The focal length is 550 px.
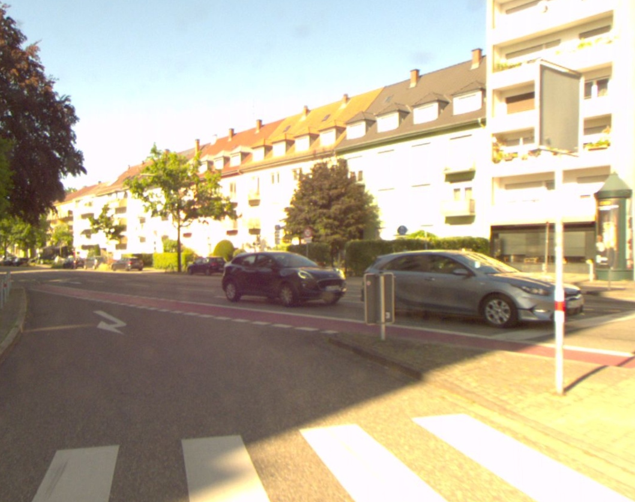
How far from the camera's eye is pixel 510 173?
38.2 meters

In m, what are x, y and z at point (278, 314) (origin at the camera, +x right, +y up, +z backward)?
(-1.09, -1.60, -13.64)

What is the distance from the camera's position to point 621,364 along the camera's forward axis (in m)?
8.29

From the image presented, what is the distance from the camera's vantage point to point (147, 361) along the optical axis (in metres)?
8.26

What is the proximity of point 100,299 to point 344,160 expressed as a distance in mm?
29629

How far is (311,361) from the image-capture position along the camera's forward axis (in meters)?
8.08

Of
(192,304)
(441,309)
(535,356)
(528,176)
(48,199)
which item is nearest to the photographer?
(535,356)

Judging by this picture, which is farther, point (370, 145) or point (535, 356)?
point (370, 145)

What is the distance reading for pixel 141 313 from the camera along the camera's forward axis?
14686 mm

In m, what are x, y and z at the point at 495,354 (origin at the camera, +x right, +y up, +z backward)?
(2.50, -1.55, -8.85)

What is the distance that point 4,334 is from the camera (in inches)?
401

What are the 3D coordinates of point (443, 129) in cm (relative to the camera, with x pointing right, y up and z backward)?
(828, 852, -4164)

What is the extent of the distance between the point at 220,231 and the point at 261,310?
157 feet

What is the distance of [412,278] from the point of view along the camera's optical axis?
12.1 m

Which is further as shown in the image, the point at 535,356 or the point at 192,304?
the point at 192,304

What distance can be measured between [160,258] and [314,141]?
19703mm

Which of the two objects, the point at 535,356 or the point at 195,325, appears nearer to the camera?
the point at 535,356

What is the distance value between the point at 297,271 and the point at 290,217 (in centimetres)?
2940

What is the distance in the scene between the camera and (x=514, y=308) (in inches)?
420

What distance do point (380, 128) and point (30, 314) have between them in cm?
3587

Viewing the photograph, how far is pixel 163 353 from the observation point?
29.0 ft

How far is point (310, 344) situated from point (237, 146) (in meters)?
58.1

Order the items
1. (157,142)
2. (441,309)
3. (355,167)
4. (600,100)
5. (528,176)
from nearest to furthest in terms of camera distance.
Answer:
1. (441,309)
2. (600,100)
3. (528,176)
4. (157,142)
5. (355,167)
